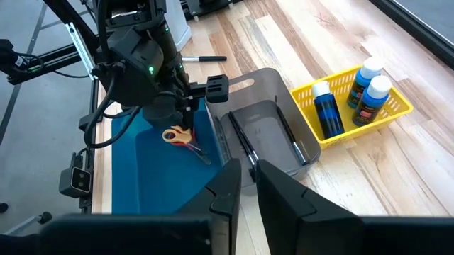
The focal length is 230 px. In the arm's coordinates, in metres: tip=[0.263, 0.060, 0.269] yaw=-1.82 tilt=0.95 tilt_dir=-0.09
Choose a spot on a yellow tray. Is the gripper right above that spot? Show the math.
Yellow tray: at (398, 106)
Where the gripper would land: (275, 241)
Offset right in the picture ≈ 0.217 m
Offset up in the picture ≈ 0.183 m
Picture right, in the arm's axes = (cos(yaw), sin(yaw)) = (cos(-1.82), sin(-1.82)) = (-0.247, -0.969)
Picture up, in the arm's axes = (-sin(yaw), cos(yaw)) = (0.969, -0.247)
Move = offset right * picture right + offset up * picture up = 0.217 * (-0.247, -0.969) + 0.183 * (0.969, -0.247) = (0.124, -0.255) m
Target = tip + move = (0.263, 0.060) + (0.124, -0.255) = (0.387, -0.195) m
Length of the move = sqrt(0.124^2 + (-0.255)^2) = 0.284 m
Lined up (within 0.02 m)? 0.284 >= 0.02, so no
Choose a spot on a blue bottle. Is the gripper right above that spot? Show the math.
Blue bottle: at (325, 103)
Where the gripper would land: (275, 241)
Offset right in the picture ≈ 0.107 m
Offset up in the picture ≈ 0.196 m
Picture right, in the arm's axes = (cos(yaw), sin(yaw)) = (cos(-1.82), sin(-1.82)) = (-0.247, -0.969)
Picture up, in the arm's axes = (-sin(yaw), cos(yaw)) = (0.969, -0.247)
Move = offset right * picture right + offset up * picture up = 0.107 * (-0.247, -0.969) + 0.196 * (0.969, -0.247) = (0.163, -0.152) m
Target = tip + move = (0.263, 0.060) + (0.163, -0.152) = (0.426, -0.092) m
Length of the move = sqrt(0.163^2 + (-0.152)^2) = 0.223 m
Lined up (within 0.02 m)? 0.223 >= 0.02, so no
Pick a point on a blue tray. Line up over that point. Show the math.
Blue tray: at (161, 174)
Where the gripper would land: (275, 241)
Offset right in the picture ≈ -0.200 m
Offset up in the picture ≈ 0.121 m
Picture right, in the arm's axes = (cos(yaw), sin(yaw)) = (cos(-1.82), sin(-1.82)) = (-0.247, -0.969)
Picture up, in the arm's axes = (-sin(yaw), cos(yaw)) = (0.969, -0.247)
Move = offset right * picture right + offset up * picture up = -0.200 * (-0.247, -0.969) + 0.121 * (0.969, -0.247) = (0.167, 0.164) m
Target = tip + move = (0.263, 0.060) + (0.167, 0.164) = (0.430, 0.224) m
Length of the move = sqrt(0.167^2 + 0.164^2) = 0.234 m
Lined up before the move (within 0.02 m)? 0.234 >= 0.02, so no
